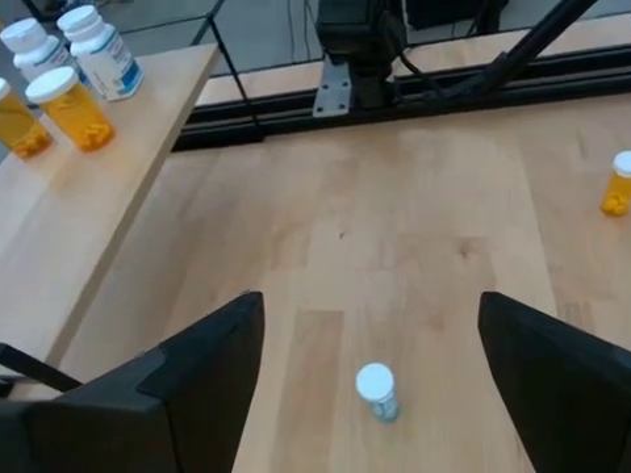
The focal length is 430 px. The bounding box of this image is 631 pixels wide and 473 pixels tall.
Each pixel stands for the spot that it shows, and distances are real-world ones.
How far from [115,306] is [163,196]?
0.172 m

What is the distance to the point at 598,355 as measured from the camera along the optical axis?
6.7 cm

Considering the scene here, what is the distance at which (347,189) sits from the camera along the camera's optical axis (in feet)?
1.661

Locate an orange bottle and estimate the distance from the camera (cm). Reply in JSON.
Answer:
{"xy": [622, 181], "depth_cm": 35.6}

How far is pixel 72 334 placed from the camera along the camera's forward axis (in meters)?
0.296

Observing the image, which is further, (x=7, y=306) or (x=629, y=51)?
(x=629, y=51)

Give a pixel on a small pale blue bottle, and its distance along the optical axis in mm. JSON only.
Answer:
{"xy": [373, 393], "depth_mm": 289}

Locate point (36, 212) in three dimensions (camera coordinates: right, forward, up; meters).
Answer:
(-0.244, 0.382, 0.021)

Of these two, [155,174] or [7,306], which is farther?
[155,174]

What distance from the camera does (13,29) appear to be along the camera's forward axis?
0.454m

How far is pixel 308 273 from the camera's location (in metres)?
0.445

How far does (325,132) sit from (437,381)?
0.370 m

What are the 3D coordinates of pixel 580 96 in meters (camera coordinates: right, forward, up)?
(0.318, 0.492, 0.168)

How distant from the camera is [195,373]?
6.6cm

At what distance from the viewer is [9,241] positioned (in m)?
0.365

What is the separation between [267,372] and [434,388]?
0.148 m

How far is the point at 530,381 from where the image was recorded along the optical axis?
0.263ft

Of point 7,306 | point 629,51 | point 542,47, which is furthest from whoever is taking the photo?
point 629,51

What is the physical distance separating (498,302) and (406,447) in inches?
10.51
